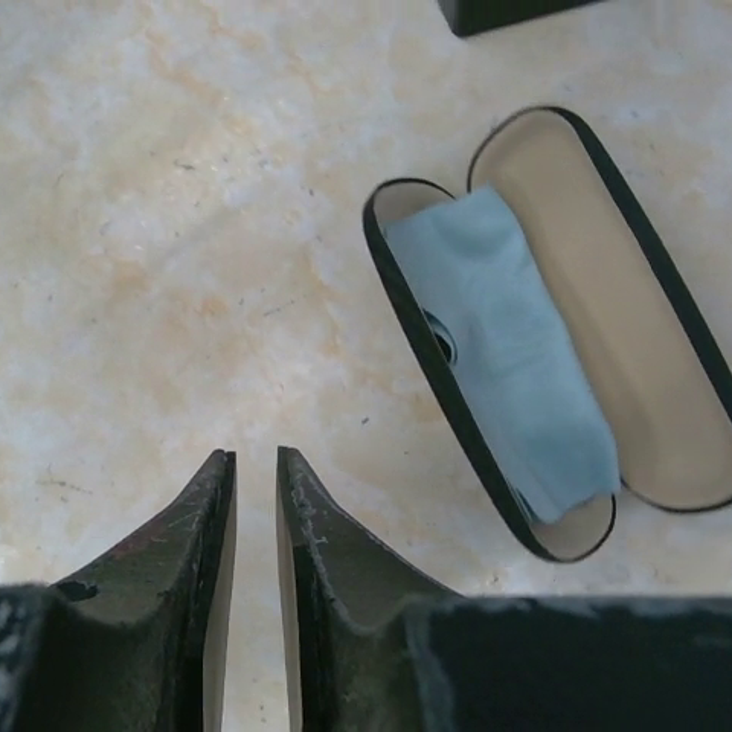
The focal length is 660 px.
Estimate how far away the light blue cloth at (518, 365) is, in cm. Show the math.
True span ≈ 13.2 cm
Endpoints: (439, 206), (585, 500)
Apparent span = √((585 - 439)² + (500 - 206)²) = 328 px
Depth = focal length × true span / apparent span = 660 × 13.2 / 328 = 26.6 cm
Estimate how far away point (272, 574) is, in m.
0.31
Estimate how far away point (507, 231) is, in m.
0.27
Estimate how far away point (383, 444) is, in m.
0.30
